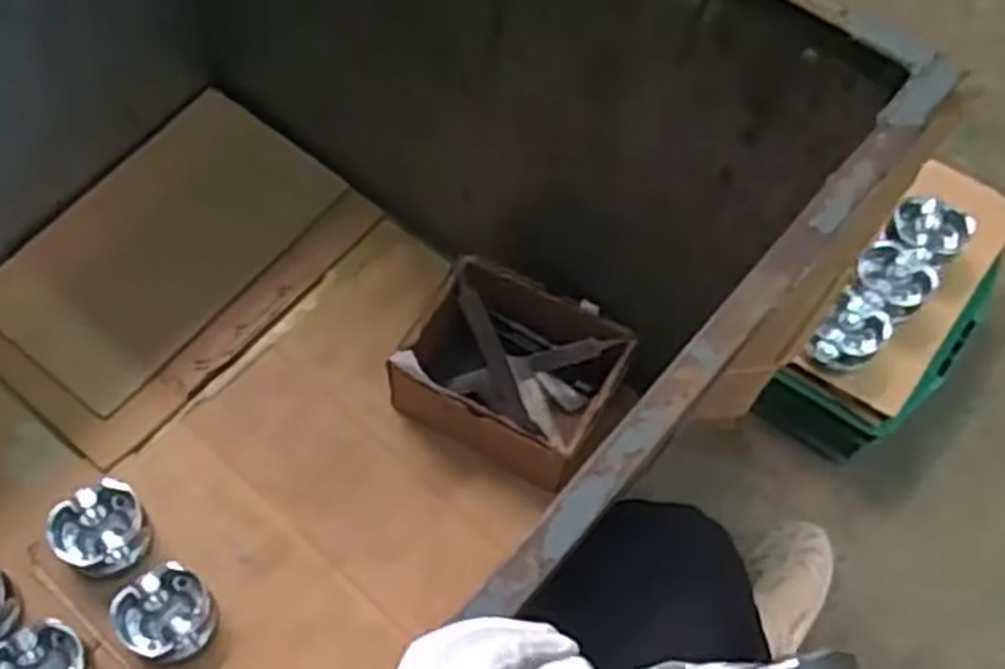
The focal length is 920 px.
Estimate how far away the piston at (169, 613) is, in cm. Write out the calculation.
Endpoints: (124, 647), (206, 586)
Physical span ≈ 9.4 cm
Span in pixels = √((206 − 124)² + (647 − 586)²) = 102 px
Distance from the camera = focal length × physical span / span in pixels = 920 × 9.4 / 102 = 84.8 cm
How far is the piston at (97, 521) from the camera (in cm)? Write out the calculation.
Endpoints: (45, 528), (150, 529)
Physical span ≈ 10.1 cm
Span in pixels = √((150 − 45)² + (529 − 528)²) = 105 px
Distance from the camera = focal length × physical span / span in pixels = 920 × 10.1 / 105 = 88.5 cm
